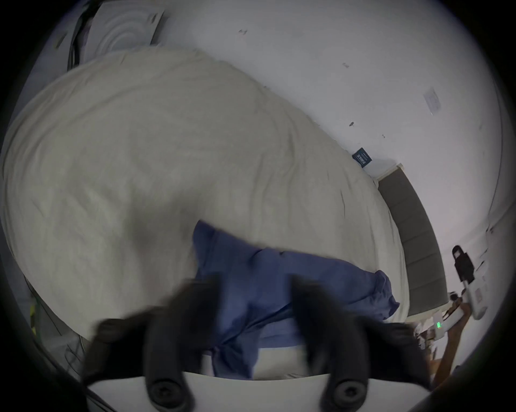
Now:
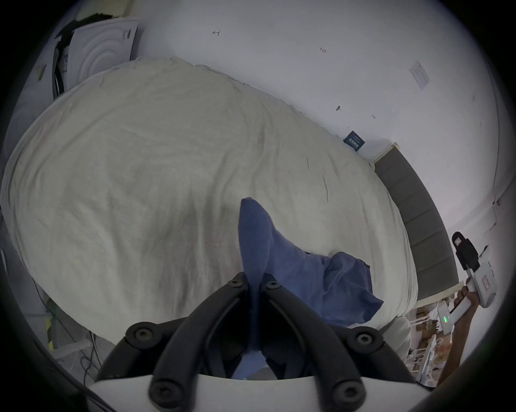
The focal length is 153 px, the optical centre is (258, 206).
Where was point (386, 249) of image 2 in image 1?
[386, 265]
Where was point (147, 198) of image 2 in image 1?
[180, 194]
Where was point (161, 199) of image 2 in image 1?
[197, 198]
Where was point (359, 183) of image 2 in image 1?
[367, 200]
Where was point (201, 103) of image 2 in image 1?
[232, 99]
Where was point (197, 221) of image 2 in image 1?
[239, 226]
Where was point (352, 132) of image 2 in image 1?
[361, 149]
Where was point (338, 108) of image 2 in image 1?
[351, 124]
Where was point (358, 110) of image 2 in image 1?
[370, 128]
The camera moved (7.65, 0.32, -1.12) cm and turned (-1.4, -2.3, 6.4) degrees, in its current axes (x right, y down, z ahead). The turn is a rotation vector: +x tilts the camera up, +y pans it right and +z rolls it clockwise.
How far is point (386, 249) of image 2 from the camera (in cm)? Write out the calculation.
Same point in image 1: (386, 265)
Lens distortion: too large to triangulate
Depth by eye: about 47.9 cm
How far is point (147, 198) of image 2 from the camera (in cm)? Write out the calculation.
Same point in image 1: (180, 194)
Lens distortion: too large to triangulate
Depth by eye: about 19.6 cm
